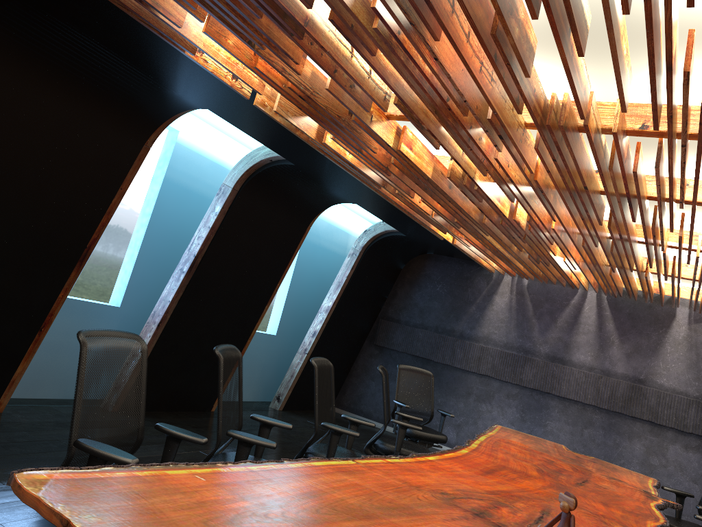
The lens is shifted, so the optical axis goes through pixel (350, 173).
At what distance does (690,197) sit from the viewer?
4638mm

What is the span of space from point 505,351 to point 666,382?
7.45 feet

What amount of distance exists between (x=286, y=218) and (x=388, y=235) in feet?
7.66

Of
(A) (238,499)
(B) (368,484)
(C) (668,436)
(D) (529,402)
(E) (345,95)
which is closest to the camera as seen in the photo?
(A) (238,499)

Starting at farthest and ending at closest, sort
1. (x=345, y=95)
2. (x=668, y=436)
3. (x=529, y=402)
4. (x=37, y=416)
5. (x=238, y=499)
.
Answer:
(x=529, y=402)
(x=668, y=436)
(x=37, y=416)
(x=345, y=95)
(x=238, y=499)

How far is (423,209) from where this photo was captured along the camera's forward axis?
658cm

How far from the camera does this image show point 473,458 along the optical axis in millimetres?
4612

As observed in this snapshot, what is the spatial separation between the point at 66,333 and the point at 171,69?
3575 millimetres

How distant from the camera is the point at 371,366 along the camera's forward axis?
10.6m

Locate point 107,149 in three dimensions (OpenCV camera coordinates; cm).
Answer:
(-216, -21, 532)

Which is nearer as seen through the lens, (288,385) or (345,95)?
(345,95)

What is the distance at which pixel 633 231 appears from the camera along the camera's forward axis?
5.70 meters

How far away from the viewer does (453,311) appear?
1021cm

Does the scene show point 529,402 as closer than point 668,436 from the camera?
No

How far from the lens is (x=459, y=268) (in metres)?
10.4

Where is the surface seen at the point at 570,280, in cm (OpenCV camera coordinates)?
(317, 155, 868)

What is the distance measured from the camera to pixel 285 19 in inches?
119

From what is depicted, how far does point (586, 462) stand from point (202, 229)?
15.4 feet

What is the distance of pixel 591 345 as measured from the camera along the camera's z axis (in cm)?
909

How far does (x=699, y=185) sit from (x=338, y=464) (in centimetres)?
341

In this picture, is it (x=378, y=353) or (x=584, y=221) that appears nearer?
(x=584, y=221)

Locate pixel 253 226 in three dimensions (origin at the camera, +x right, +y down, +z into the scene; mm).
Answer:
(-1175, 635, 7233)

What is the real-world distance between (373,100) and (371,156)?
50.3 inches
